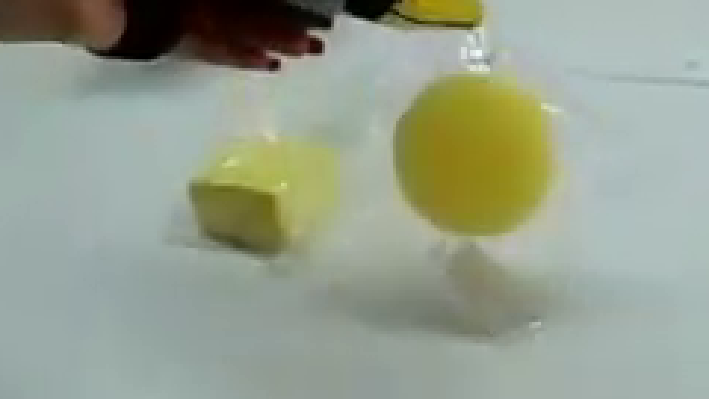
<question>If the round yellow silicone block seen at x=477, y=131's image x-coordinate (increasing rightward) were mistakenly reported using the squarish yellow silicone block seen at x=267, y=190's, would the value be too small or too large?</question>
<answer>Too small</answer>
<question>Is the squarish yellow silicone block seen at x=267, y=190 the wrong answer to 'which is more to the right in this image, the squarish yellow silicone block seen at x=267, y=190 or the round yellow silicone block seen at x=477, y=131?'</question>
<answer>Yes</answer>
